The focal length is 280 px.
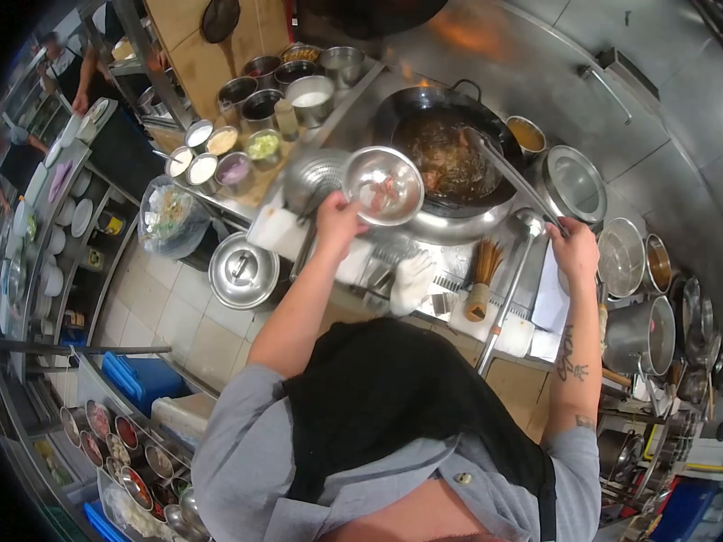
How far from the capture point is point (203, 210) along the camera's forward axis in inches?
40.57

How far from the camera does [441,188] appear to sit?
0.668 meters

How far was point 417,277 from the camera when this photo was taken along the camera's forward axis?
64.8 cm

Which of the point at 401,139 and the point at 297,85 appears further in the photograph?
the point at 297,85

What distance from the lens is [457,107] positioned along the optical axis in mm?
708

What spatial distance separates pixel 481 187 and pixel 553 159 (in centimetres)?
36.5

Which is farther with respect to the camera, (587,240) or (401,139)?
(401,139)

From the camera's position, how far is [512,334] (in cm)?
69.5

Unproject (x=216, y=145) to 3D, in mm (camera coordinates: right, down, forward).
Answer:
(-482, -402, 751)

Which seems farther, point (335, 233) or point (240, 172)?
point (240, 172)

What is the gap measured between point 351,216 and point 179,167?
0.683 m

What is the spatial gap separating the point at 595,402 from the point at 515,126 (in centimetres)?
92.0

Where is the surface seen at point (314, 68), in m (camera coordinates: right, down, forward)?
(-0.191, -0.735, 0.808)

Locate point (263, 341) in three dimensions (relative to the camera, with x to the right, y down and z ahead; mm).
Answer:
(-150, 107, 396)

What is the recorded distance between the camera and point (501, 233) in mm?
798

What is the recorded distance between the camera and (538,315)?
2.502ft

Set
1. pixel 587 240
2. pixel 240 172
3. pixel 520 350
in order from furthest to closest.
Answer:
pixel 240 172 > pixel 520 350 > pixel 587 240

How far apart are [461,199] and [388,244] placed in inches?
9.76

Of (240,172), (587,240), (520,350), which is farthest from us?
(240,172)

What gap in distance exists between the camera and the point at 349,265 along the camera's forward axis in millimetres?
699

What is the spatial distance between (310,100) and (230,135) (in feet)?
1.010

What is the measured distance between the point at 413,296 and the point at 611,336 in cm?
80.1

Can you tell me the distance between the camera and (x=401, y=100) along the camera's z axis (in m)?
0.705
